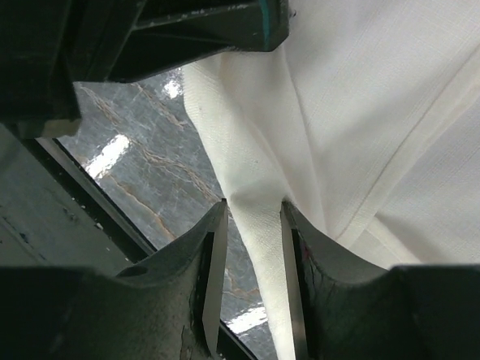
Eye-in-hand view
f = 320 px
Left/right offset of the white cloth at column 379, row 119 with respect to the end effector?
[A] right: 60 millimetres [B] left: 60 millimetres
A
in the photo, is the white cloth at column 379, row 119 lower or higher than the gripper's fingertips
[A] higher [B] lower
A
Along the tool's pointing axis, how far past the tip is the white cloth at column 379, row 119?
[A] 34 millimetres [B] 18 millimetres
A
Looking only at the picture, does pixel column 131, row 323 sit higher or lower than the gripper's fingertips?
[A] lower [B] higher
A
